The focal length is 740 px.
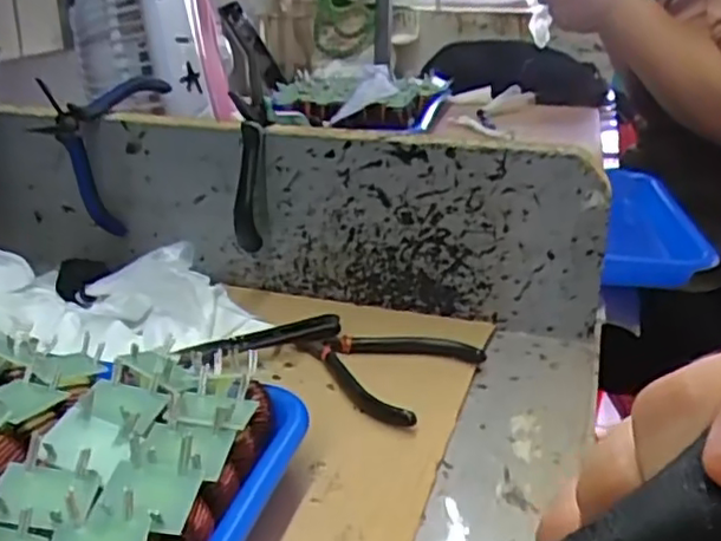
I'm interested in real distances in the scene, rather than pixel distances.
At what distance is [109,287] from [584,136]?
764 mm

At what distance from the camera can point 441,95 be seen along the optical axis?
102.6cm

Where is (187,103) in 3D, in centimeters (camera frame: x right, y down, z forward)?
(-15.3, -14.8, 65.5)

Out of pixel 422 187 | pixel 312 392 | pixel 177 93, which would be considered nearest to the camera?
pixel 312 392

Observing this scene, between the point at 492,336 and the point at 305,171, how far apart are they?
165mm

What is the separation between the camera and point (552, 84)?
42.73 inches

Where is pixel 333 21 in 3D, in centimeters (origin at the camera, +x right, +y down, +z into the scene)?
(-4.5, -41.8, 124.7)

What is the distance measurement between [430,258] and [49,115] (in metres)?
0.296

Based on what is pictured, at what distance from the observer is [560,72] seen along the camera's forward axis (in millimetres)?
1128

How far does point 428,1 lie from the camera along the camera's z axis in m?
2.705

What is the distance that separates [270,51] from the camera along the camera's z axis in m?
1.247

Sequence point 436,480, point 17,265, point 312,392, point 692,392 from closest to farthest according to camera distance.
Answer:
point 692,392 < point 436,480 < point 312,392 < point 17,265

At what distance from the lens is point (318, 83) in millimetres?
1060

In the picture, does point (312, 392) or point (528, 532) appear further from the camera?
point (312, 392)

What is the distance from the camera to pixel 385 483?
1.155 feet

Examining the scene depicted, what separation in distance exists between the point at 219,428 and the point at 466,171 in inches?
9.00

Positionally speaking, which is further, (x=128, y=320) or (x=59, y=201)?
(x=59, y=201)

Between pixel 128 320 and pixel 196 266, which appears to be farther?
pixel 196 266

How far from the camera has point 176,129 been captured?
1.681 ft

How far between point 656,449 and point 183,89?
0.593 metres

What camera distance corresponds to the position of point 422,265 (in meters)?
0.494

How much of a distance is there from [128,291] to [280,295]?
0.345 ft

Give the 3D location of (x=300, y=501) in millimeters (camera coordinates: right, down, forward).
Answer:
(-28, 107, 342)
